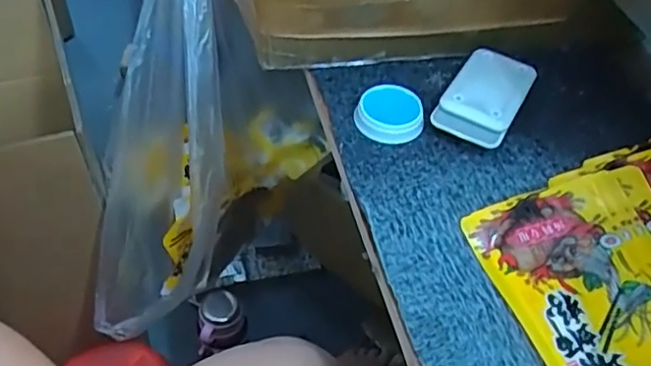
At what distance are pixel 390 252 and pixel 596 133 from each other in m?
0.24

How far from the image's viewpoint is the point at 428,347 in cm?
39.3

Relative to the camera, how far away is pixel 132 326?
0.77 metres

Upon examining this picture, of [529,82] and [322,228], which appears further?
[322,228]

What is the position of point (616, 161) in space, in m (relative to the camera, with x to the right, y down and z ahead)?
(0.246, -0.018, 0.494)

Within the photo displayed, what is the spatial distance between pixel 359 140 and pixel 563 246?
18.8 cm

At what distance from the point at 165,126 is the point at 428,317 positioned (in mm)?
548

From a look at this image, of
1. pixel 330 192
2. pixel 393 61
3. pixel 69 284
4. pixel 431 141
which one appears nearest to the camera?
pixel 431 141

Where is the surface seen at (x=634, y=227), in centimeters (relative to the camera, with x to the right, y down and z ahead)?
(24.2, 3.5, 45.7)

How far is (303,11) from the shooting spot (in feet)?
1.69

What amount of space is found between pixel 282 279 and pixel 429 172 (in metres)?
0.74

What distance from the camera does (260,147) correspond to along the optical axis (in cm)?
87.0

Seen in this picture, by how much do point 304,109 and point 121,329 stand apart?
1.491ft

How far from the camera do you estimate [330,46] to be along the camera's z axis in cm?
55.3

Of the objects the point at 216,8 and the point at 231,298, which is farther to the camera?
the point at 231,298

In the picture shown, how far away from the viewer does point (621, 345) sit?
1.312 feet

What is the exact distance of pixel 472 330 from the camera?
1.327 feet

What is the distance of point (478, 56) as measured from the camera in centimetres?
56.3

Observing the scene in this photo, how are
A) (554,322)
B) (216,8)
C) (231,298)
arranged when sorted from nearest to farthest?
(554,322) → (216,8) → (231,298)

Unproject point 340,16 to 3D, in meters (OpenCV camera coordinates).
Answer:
(0.014, -0.150, 0.525)

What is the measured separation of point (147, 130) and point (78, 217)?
152mm

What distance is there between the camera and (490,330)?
406mm

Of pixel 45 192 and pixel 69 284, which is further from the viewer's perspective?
pixel 69 284
